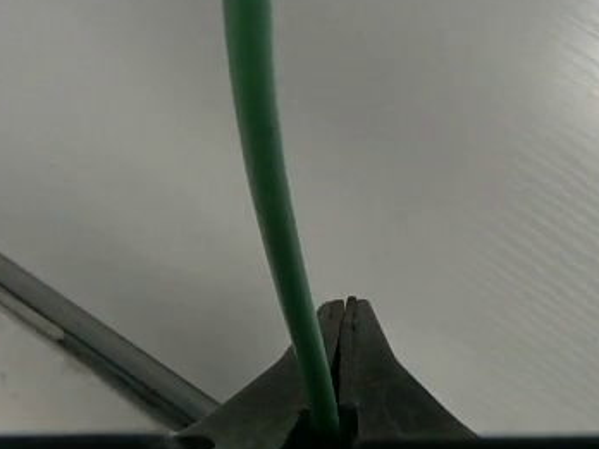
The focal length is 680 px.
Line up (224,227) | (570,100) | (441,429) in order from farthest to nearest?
(224,227), (570,100), (441,429)

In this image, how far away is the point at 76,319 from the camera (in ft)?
0.84

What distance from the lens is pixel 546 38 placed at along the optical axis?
0.21 meters

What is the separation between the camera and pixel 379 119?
22.7 centimetres

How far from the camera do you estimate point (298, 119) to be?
0.23 meters

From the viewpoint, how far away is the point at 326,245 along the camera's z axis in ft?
0.76

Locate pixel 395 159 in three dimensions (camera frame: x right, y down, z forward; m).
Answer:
(0.032, -0.022, 0.226)

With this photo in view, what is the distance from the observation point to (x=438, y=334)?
22.5 cm

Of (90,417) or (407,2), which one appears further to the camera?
(90,417)

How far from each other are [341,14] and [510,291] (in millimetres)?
108

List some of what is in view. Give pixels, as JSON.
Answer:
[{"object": "cable", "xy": [253, 69]}]

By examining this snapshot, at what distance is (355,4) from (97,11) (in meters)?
0.09

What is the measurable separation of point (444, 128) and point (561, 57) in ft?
0.14

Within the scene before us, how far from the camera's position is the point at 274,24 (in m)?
0.23

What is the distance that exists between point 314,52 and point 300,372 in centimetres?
15.3

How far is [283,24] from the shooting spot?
0.766 ft

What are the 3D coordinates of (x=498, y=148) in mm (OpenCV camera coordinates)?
(65, -25, 218)
